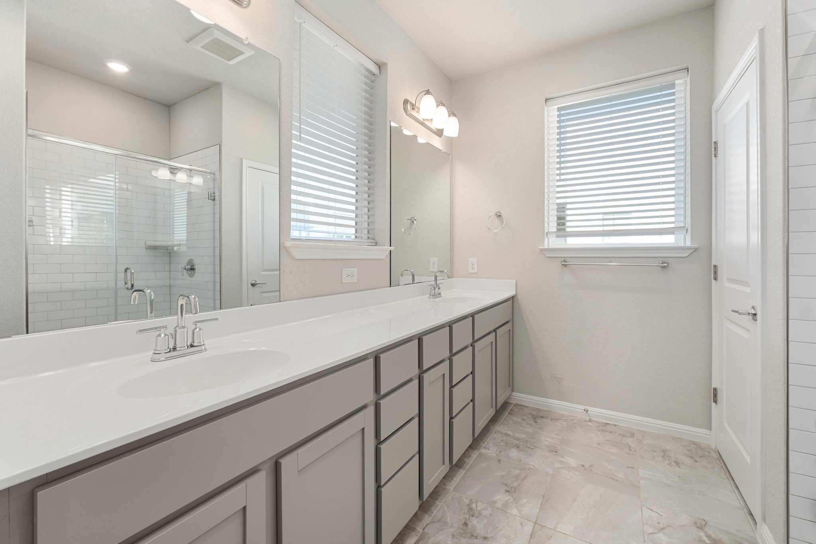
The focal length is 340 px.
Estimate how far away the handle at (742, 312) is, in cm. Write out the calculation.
Opposite edges: (731, 309), (757, 320)
Real size ≈ 12.7 cm
Apparent size = sqrt((757 - 731)^2 + (320 - 309)^2) = 28 px
Distance = focal length * real size / apparent size = 340 * 12.7 / 28 = 154.2 cm
